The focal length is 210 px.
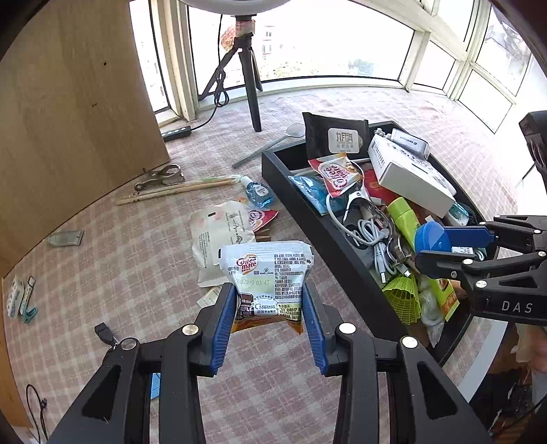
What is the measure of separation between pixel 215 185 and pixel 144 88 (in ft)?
0.618

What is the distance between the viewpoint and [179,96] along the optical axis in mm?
339

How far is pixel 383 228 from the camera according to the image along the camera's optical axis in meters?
0.233

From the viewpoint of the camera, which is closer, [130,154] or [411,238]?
[411,238]

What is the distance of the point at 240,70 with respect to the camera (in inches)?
15.93

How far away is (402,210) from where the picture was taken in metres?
0.207

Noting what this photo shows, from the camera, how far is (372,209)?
23.9cm

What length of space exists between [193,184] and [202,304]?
0.168 metres

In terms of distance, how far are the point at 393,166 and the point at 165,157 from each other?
0.335 meters

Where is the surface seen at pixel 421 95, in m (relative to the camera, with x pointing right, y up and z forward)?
(0.688, 0.598, 0.680)

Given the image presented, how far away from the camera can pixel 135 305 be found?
0.647 feet

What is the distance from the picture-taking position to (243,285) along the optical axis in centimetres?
11.0

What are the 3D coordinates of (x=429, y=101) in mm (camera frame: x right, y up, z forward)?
(729, 576, 668)

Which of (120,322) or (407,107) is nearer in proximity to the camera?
(120,322)

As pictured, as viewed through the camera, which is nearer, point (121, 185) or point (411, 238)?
point (411, 238)

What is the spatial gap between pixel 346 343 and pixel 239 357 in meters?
0.159

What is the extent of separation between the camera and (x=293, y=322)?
0.343ft

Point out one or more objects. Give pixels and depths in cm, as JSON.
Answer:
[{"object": "tripod", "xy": [250, 81], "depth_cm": 30.8}, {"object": "red Coffee-mate sachet", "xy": [262, 218], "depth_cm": 26.3}, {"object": "white Coffee-mate packet", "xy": [269, 271], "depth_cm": 11.5}, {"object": "black tray", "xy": [318, 219], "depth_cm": 21.8}, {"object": "small blue bottle", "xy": [257, 192], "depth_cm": 27.1}, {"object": "metal clip", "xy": [158, 178], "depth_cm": 27.8}]
